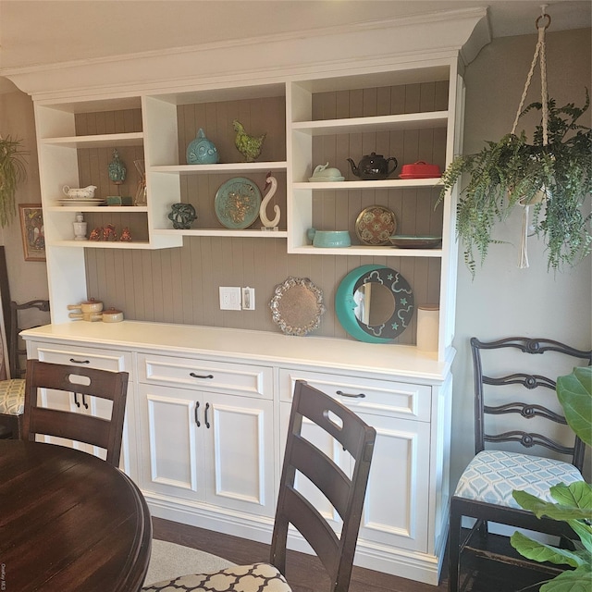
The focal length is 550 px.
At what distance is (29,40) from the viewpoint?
8.13 feet

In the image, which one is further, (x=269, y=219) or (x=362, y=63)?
(x=269, y=219)

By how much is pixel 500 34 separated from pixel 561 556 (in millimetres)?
2066

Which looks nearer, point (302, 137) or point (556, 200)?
point (556, 200)

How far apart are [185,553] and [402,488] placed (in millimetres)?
1077

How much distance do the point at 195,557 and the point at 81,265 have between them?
6.11ft

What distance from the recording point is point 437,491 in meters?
2.32

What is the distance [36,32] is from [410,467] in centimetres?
249

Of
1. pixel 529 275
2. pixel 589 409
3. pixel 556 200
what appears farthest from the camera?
pixel 529 275

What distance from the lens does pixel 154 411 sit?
2797 millimetres

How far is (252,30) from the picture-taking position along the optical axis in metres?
2.34

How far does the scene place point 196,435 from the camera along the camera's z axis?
2.73m

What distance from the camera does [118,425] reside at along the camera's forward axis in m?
1.87

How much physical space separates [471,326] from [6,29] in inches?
97.3

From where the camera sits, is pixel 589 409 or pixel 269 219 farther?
pixel 269 219

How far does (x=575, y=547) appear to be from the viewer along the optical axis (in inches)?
91.6

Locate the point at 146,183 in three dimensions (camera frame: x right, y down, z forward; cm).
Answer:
(-79, -59, 288)

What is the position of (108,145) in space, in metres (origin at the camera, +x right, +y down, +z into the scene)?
(-1.08, -0.87, 3.16)

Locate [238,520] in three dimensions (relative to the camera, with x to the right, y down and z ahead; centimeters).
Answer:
(-29, 112, 271)

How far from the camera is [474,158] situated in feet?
7.08

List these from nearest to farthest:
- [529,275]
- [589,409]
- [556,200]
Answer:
[589,409] < [556,200] < [529,275]

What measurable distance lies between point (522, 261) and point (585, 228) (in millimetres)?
316

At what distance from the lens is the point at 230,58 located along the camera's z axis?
8.29 ft
